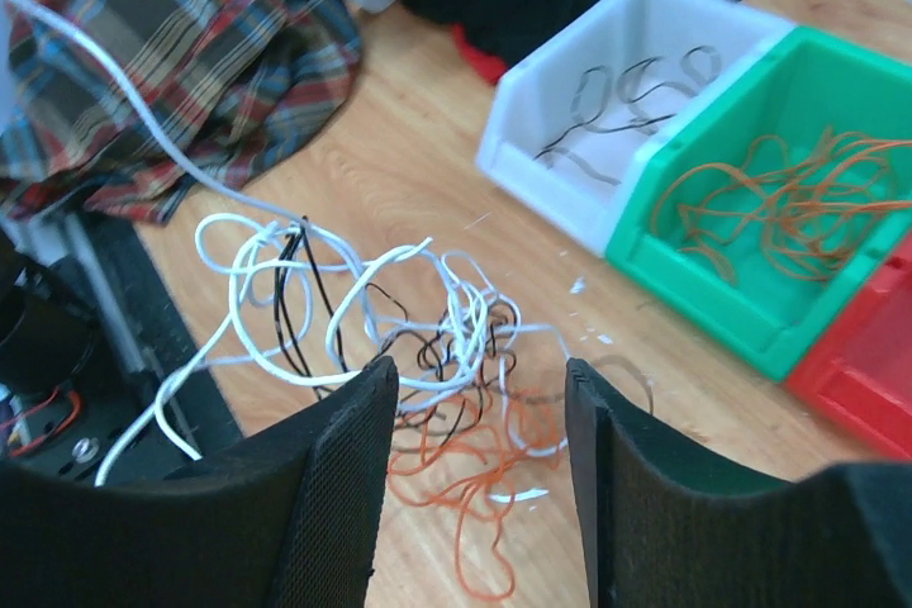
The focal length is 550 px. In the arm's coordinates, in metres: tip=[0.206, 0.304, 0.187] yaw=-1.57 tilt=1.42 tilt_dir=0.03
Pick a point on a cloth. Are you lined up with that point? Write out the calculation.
Cloth: at (242, 66)
Where the gripper would land, going straight down: (545, 504)
Offset right in the picture ≈ -0.223 m
Offset up in the picture ≈ 0.325 m
Picture right, in the arm's axes = (cos(yaw), sin(yaw)) = (cos(-1.57), sin(-1.57)) = (0.001, -1.000)
Picture up, in the arm's axes = (-sin(yaw), cos(yaw)) = (1.000, 0.001)
Move = offset right × picture right + offset up × picture up = -0.223 × (0.001, -1.000) + 0.325 × (1.000, 0.001) = (0.325, 0.223) m
New position = tip + move = (0.206, 0.304) + (0.325, 0.223) = (0.531, 0.527) m
Distance to move = √(0.325² + 0.223²) = 0.394 m
Lined up (within 0.02 m)? 0.394 ≥ 0.02, so no
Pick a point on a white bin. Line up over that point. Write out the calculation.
White bin: at (649, 56)
Where the gripper would land, going straight down: (545, 504)
Offset right in the picture ≈ 0.096 m
Offset up in the picture ≈ 0.322 m
Picture right, in the arm's axes = (cos(yaw), sin(yaw)) = (cos(-1.57), sin(-1.57)) = (0.001, -1.000)
Picture up, in the arm's axes = (-sin(yaw), cos(yaw)) = (1.000, 0.001)
Move = offset right × picture right + offset up × picture up = 0.096 × (0.001, -1.000) + 0.322 × (1.000, 0.001) = (0.322, -0.096) m
New position = tip + move = (0.206, 0.304) + (0.322, -0.096) = (0.528, 0.208) m
Distance to move = √(0.322² + (-0.096)²) = 0.336 m
Already lined up (within 0.02 m)? 0.336 ≥ 0.02, so no
